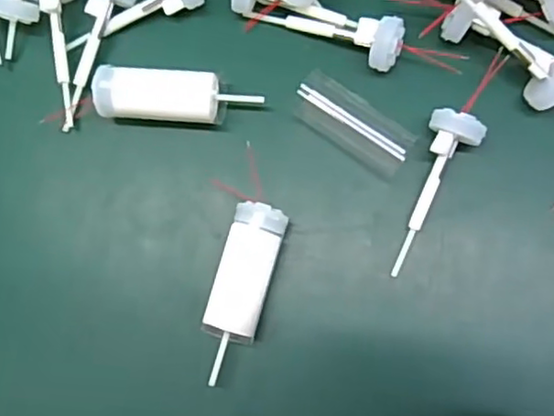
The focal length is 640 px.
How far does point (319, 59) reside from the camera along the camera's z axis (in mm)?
270

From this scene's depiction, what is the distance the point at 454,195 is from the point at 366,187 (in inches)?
1.36

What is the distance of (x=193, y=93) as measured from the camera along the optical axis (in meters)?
0.26

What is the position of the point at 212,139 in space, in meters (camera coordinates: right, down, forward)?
(-0.027, -0.028, 0.269)

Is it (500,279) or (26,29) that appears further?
(26,29)

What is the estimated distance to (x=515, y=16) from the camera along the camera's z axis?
25.7 cm

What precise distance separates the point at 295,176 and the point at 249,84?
45 millimetres

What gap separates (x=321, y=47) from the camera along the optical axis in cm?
27.0

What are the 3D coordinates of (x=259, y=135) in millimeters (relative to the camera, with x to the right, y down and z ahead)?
(-7, -30, 269)

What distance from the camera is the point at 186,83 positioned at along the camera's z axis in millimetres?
257

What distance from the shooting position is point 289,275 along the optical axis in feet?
0.84

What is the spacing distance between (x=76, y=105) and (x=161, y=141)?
4.0cm

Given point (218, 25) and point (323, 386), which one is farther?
point (218, 25)

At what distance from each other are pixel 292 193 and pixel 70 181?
0.318ft

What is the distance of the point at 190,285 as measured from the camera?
0.867 ft

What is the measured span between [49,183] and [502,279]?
19.2 cm

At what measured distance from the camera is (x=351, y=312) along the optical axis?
252 millimetres

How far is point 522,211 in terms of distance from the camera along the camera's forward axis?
0.25 metres

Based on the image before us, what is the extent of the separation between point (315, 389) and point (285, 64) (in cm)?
13.4

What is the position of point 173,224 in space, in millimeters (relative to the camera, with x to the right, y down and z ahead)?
(-43, 7, 268)
